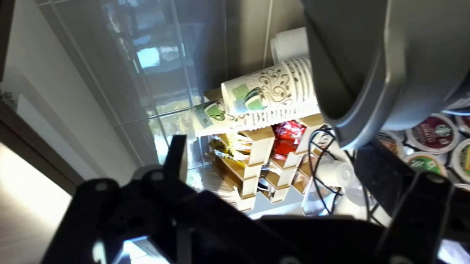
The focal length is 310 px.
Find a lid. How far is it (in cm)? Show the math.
Pixel: (466, 154)
Endpoints: (465, 140), (465, 180)
Span in pixels = 180 - 140 = 40 px
True span ≈ 4.5 cm
Depth = focal length * true span / span in pixels = 310 * 4.5 / 40 = 34.9 cm
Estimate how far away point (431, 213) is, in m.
0.089
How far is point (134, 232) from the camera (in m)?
0.116
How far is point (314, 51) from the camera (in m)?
0.253
